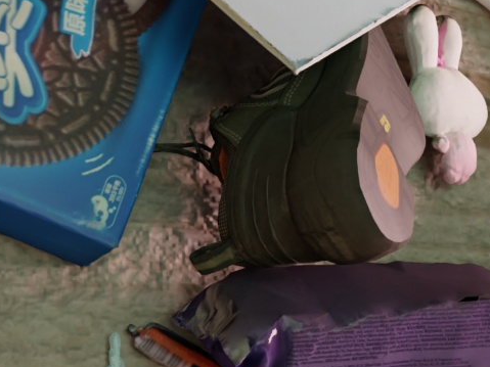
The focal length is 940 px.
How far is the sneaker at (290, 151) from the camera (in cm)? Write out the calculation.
Edge pixels: (189, 257), (425, 145)
True size across the view: about 15.3 cm
Apparent size = sqrt((425 - 189)^2 + (257 - 145)^2) = 261 px
Depth = focal length * true size / apparent size = 940 * 15.3 / 261 = 55.1 cm
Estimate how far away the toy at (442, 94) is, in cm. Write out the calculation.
Edge pixels: (422, 5), (465, 182)
True size across the view: about 12.5 cm
Apparent size = sqrt((465 - 422)^2 + (182 - 5)^2) = 182 px
Depth = focal length * true size / apparent size = 940 * 12.5 / 182 = 64.6 cm
